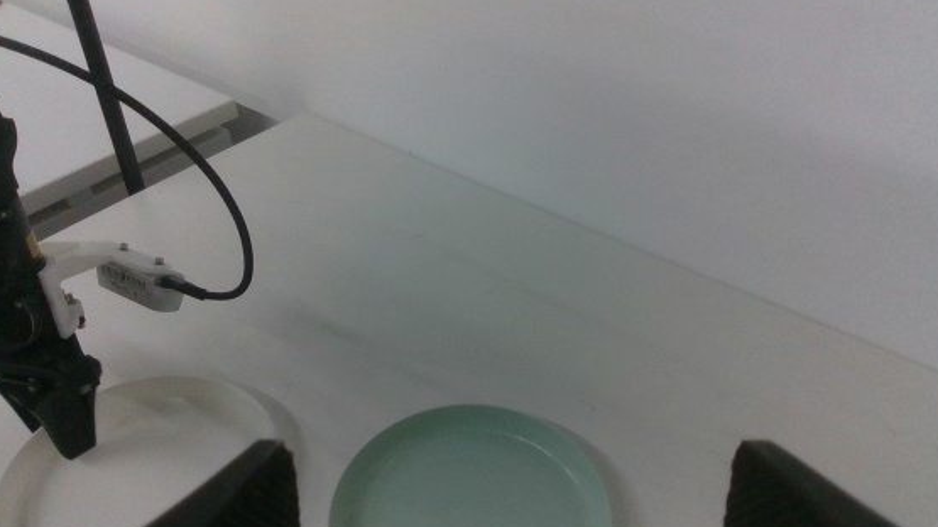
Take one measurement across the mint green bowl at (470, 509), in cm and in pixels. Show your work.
Real size ≈ 18.5 cm
Opposite edges: (333, 498), (605, 498)
Size in pixels = 605 - 333 = 272 px
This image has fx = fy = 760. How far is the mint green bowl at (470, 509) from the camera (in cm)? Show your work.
Distance from the camera = focal length * real size / size in pixels = 760 * 18.5 / 272 = 51.7 cm
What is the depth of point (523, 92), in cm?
76.4
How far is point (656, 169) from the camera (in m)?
0.716
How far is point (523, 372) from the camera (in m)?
0.634
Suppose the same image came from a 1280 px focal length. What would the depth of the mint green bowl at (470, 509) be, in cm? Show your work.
Distance from the camera = focal length * real size / size in pixels = 1280 * 18.5 / 272 = 87.1 cm
